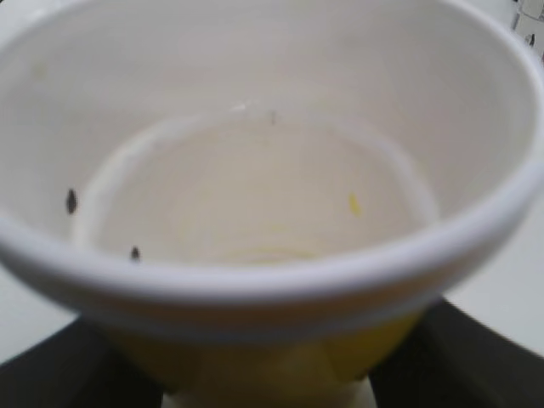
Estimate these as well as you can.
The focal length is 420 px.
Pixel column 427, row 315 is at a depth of 8.1 cm.
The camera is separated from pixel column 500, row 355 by 6.7 cm.
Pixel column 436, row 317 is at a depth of 8.0 cm.
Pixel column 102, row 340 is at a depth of 7.4 cm.
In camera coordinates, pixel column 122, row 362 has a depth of 6.8 cm.
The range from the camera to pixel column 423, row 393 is 6.8 cm.
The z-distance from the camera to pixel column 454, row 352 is 6.8 cm.
